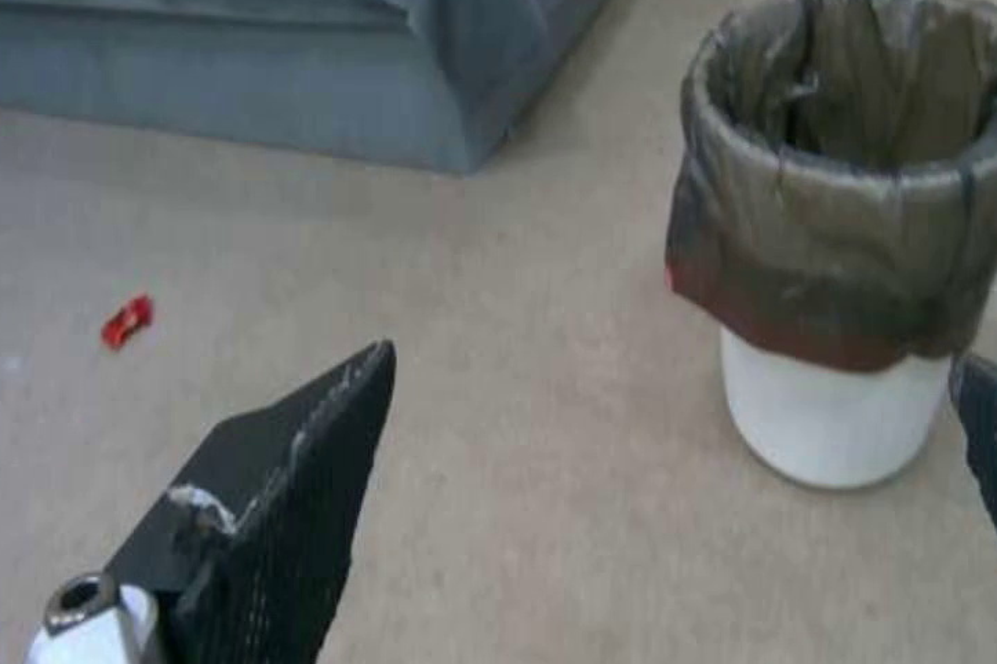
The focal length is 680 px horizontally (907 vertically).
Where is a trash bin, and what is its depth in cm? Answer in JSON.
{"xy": [874, 121], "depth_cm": 60.8}
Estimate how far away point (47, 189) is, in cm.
112.6
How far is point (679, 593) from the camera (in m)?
0.56
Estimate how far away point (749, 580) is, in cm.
56.0
